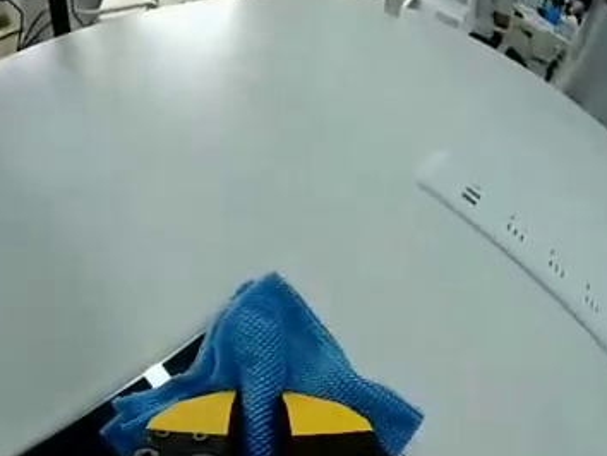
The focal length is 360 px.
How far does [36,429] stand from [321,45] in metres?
0.46

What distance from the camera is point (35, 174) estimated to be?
194 millimetres

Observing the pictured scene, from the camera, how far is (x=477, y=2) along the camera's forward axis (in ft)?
4.73

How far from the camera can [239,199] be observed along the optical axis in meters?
0.21

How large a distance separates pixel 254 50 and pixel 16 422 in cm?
39.7

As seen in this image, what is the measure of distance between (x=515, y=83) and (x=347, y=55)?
1.136 ft

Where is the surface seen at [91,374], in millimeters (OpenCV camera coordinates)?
(-88, 64, 126)

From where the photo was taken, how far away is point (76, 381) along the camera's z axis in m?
0.12

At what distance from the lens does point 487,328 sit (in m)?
0.18

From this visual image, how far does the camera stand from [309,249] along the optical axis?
0.642 ft

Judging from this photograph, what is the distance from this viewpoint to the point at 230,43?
376mm

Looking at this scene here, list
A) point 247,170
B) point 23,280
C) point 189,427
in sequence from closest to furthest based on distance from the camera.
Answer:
point 189,427, point 23,280, point 247,170

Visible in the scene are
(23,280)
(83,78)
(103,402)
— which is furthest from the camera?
(83,78)

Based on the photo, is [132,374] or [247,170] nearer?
[132,374]

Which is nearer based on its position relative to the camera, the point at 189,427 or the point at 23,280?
the point at 189,427

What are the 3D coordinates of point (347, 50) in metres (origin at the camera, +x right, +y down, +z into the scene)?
(0.062, -0.221, 0.416)

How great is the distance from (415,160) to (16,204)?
0.29m

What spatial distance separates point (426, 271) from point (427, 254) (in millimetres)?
14

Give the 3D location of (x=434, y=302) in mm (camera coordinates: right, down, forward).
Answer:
(74, 40, 189)

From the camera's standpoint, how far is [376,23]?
54.7cm

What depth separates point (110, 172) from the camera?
0.679 ft

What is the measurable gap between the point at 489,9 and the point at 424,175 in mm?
1936

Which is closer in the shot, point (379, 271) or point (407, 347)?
point (407, 347)
